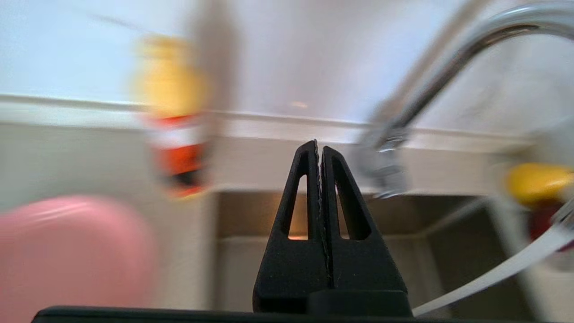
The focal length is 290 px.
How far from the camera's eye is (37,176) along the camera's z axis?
0.34 metres

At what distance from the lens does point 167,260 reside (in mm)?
330

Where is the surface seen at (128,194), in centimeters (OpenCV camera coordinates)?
(-19.3, 3.5, 35.1)

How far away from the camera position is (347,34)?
31.1 cm

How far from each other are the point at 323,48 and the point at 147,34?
180 millimetres

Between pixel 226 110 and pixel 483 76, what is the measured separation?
1.152ft

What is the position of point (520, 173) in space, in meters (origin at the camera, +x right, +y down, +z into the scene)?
(0.399, 0.014, 0.501)

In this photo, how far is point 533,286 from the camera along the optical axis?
44.9 cm

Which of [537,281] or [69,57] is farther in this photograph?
[537,281]

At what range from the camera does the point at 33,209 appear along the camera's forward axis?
0.32 meters

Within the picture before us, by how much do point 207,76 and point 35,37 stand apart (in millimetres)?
158

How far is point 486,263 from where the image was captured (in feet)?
1.70

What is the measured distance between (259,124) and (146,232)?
20.3cm

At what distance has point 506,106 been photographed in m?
0.46

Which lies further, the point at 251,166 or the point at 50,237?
the point at 251,166

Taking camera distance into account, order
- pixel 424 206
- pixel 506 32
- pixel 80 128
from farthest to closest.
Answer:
1. pixel 424 206
2. pixel 80 128
3. pixel 506 32

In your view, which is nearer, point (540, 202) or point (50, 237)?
point (50, 237)

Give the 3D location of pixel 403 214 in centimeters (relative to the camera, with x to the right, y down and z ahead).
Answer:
(22.0, 9.4, 55.8)

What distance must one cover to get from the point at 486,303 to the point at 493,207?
171 millimetres

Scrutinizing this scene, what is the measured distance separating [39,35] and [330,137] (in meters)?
0.37

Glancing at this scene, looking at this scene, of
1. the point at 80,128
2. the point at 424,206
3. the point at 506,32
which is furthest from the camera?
the point at 424,206

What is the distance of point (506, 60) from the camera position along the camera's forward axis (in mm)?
373

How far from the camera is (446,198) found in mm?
510
